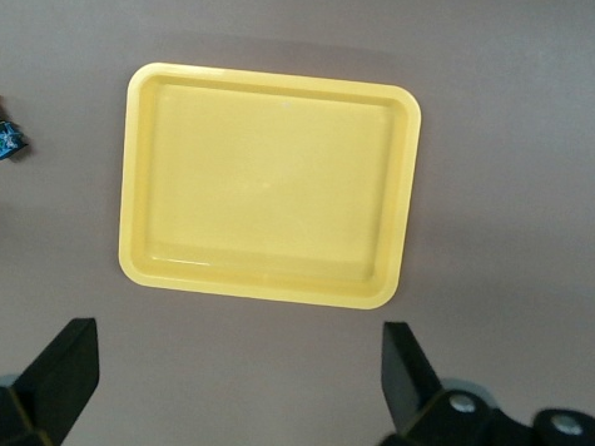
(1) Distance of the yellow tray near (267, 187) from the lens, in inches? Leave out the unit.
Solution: 23.2
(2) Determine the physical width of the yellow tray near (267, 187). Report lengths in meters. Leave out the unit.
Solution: 0.335
